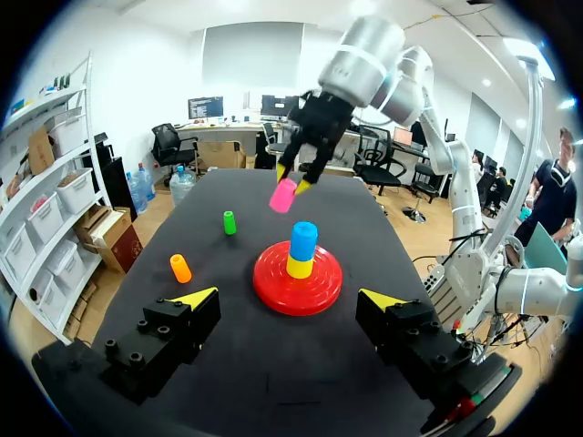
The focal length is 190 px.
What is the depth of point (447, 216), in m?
2.410
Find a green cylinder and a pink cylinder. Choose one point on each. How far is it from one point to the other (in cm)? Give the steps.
Green cylinder: at (228, 216), depth ≈ 44.5 cm
Pink cylinder: at (282, 198), depth ≈ 34.5 cm
Gap across the image ≈ 14.5 cm
Depth gap = 44.5 - 34.5 = 10.0 cm
Distance = √(gap across the image² + depth gap²) = √(14.5² + 10.0²) = 17.6 cm
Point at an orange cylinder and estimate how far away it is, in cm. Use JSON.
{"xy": [178, 264], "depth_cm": 30.6}
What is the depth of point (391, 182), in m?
1.806
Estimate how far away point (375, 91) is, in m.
0.236
